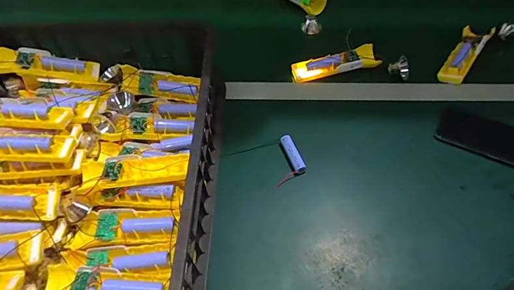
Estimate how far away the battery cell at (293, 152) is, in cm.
57.5
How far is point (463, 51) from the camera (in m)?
0.68
